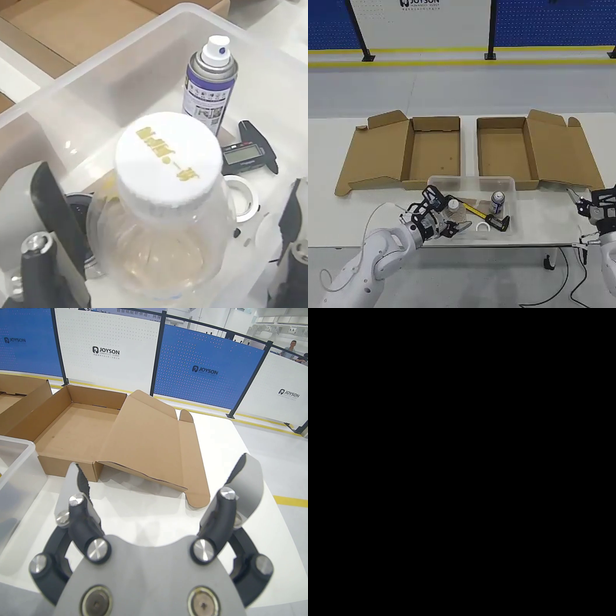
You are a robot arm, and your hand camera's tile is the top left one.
The range from the camera to the black digital caliper at pixel <249, 152> is 10.9in.
The real-world width of the white nozzle at pixel <215, 54> is close to 0.8in.
In this image, the depth of the white nozzle at pixel <215, 54> is roughly 8.0in.
